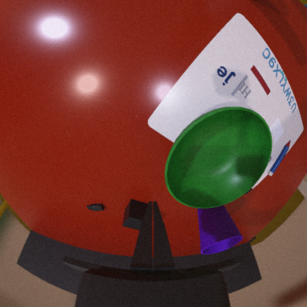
[request] For this image, determine the depth of the plug at <96, 207>. Measure in millimetres. Use a full sentence.
[reply] In this image, the depth of the plug at <96, 207> is roughly 274 mm.
[request] Depth to the marker at <279, 159>, please. Measure in millimetres. Use a full sentence.
[reply] The marker at <279, 159> has a depth from the camera of 213 mm.
[request] The bowl at <218, 157> is how far from the cup at <217, 230>? Measure in millimetres. Use a full sentence.
[reply] The bowl at <218, 157> lies at a distance from the cup at <217, 230> of about 134 mm.
[request] Farther one, the spot at <174, 35> or the cup at <217, 230>? Use a full sentence.
[reply] From the camera's viewpoint, the farther of the spot at <174, 35> and the cup at <217, 230> is the cup at <217, 230>.
[request] how far is the marker at <279, 159> from the block at <134, 214> in real life
Measure in millimetres. Use a full sentence.
[reply] The marker at <279, 159> lies at a distance from the block at <134, 214> of about 338 mm.
